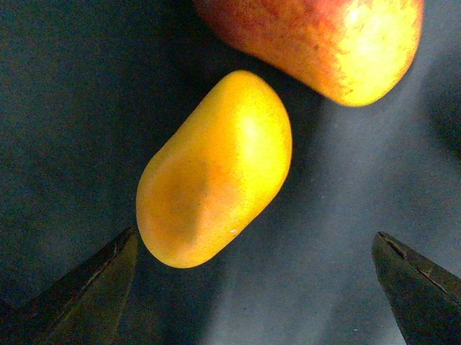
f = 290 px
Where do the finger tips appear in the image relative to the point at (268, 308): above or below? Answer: above
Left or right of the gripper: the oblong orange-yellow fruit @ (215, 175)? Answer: left
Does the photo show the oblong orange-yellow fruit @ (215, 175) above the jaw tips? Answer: yes
